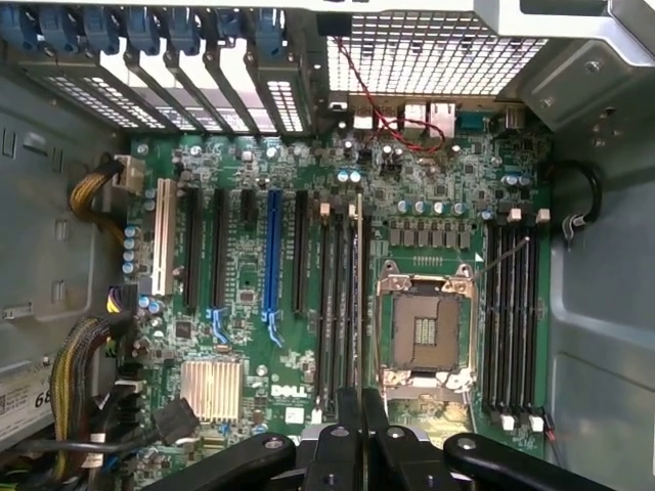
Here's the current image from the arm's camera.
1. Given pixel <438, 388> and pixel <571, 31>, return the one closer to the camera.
pixel <571, 31>
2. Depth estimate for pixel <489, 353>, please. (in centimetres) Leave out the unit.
29.6
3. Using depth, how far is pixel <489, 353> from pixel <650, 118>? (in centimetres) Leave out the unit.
17.7
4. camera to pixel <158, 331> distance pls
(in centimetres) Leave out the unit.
30.8
